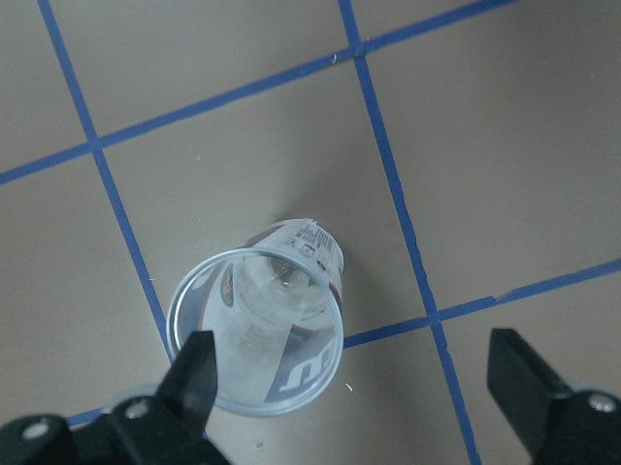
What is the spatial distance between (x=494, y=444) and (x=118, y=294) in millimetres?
372

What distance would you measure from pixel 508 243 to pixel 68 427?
366 millimetres

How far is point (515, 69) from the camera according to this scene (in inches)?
14.69

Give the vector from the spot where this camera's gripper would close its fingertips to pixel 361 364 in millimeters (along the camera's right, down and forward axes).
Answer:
(28, 84, 254)

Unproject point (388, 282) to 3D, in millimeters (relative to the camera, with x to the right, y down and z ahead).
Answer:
(62, 46, 402)

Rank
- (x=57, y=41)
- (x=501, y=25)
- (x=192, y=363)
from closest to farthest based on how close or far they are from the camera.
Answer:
(x=192, y=363) → (x=501, y=25) → (x=57, y=41)

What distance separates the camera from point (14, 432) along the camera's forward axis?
0.092 meters

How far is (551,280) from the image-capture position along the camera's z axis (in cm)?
39.3

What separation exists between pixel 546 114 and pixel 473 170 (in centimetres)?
7.5

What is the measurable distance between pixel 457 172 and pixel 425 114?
0.056 m

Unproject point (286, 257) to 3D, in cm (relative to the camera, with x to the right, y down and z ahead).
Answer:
(-1.5, 1.2, 20.7)

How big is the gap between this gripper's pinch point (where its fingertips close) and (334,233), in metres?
0.244

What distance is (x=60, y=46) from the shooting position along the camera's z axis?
39.4 centimetres

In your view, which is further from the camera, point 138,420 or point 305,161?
point 305,161

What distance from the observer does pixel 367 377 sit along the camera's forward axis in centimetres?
41.4

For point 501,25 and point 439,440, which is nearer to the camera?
point 501,25

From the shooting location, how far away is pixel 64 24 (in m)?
0.392

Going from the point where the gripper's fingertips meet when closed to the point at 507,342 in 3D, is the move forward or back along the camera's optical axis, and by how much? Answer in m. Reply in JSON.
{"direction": "back", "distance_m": 0.028}

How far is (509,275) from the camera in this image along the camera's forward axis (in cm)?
39.5

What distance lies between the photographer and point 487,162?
0.384m

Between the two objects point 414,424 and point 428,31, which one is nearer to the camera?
point 428,31

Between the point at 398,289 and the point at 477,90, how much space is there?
18.2cm

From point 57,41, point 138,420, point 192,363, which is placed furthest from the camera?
point 57,41

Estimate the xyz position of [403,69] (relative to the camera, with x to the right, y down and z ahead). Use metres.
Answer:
(0.071, -0.135, 0.379)

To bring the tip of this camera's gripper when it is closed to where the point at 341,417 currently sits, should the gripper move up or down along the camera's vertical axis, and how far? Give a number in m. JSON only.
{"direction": "down", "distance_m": 0.135}

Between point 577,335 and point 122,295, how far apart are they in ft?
1.347

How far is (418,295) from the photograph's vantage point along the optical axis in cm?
40.2
